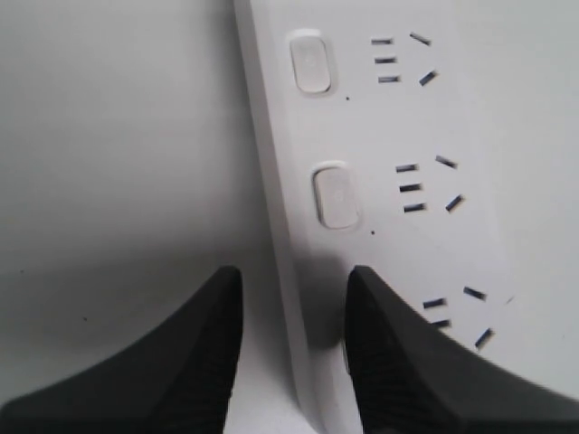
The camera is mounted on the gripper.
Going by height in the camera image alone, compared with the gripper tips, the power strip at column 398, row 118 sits higher.
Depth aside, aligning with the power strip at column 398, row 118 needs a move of 0.03 meters to the right and 0.05 meters up.
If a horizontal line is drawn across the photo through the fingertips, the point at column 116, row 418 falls below it.
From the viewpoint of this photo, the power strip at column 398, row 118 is 0.14 meters away.
